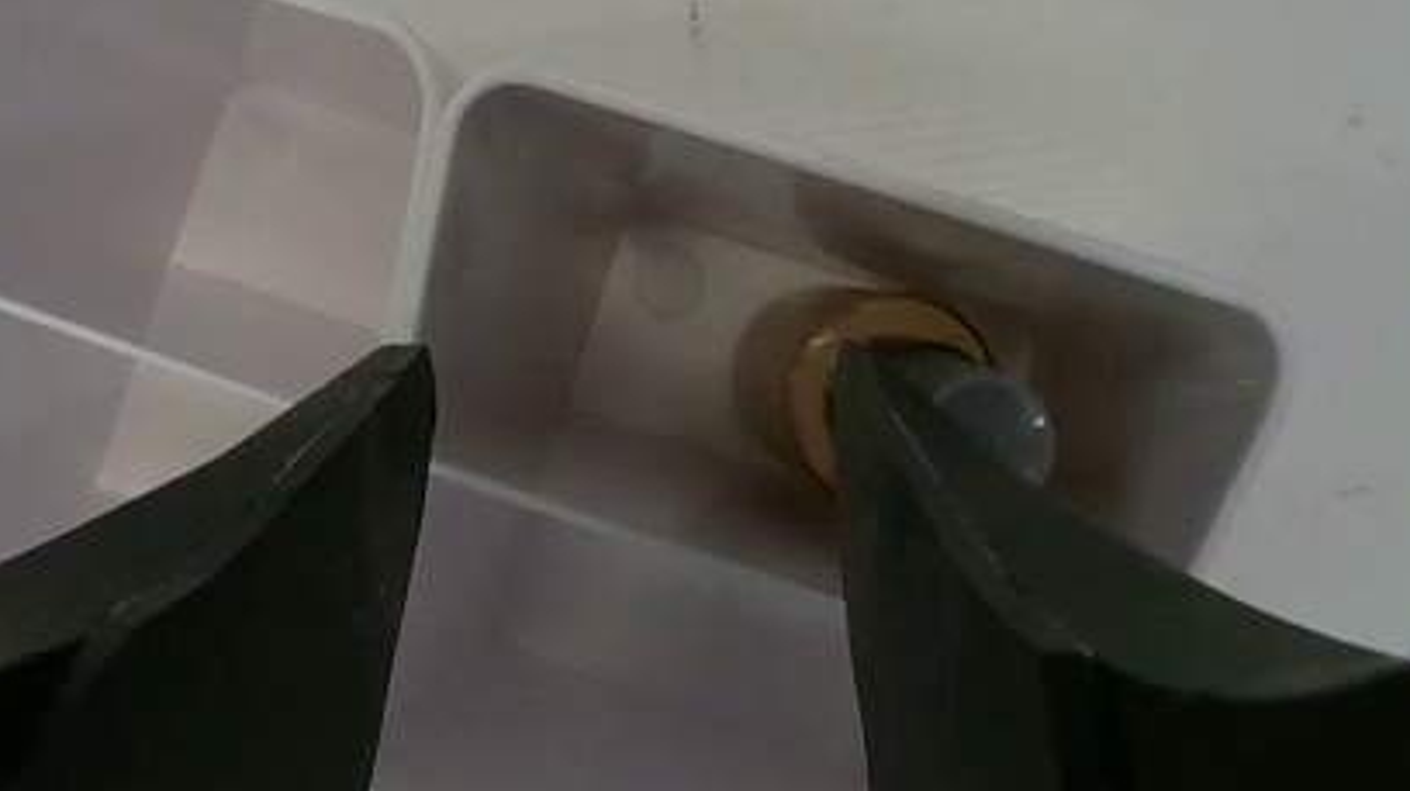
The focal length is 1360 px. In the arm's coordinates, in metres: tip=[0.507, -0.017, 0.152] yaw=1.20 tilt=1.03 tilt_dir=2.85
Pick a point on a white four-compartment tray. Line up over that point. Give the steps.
White four-compartment tray: at (98, 195)
Going straight down, the gripper lands at: (730, 400)
Gap right in the picture ≈ -0.119 m
Gap up in the picture ≈ 0.038 m
Picture right, in the arm's axes = (cos(yaw), sin(yaw)) = (cos(1.20), sin(1.20)) = (0.362, 0.932)
Picture up, in the arm's axes = (-sin(yaw), cos(yaw)) = (-0.932, 0.362)
Move = gap right * picture right + gap up * picture up = -0.119 * (0.362, 0.932) + 0.038 * (-0.932, 0.362) = (-0.078, -0.097) m
Target = tip + move = (0.507, -0.017) + (-0.078, -0.097) = (0.429, -0.114) m
Distance to move = sqrt((-0.078)^2 + (-0.097)^2) = 0.124 m
Already lined up (within 0.02 m)? 0.124 >= 0.02, so no
